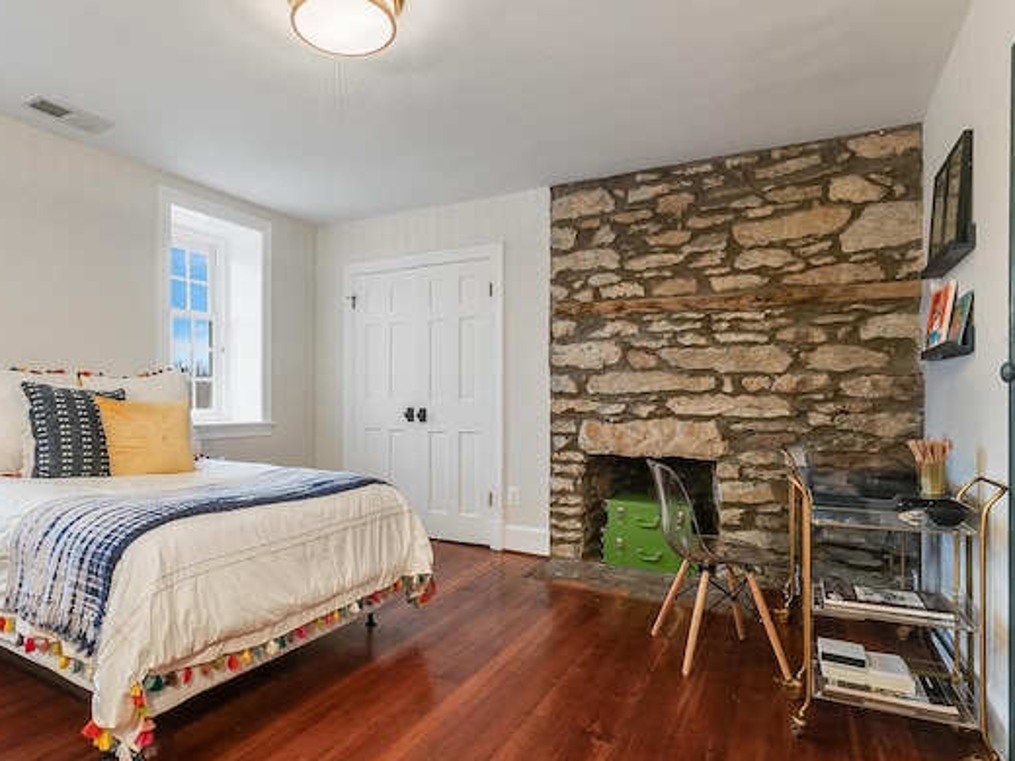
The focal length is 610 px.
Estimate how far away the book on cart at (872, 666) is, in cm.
196.1
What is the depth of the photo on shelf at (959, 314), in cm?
221.3
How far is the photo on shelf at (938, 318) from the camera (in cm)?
247.7
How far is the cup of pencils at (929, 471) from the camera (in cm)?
206.2
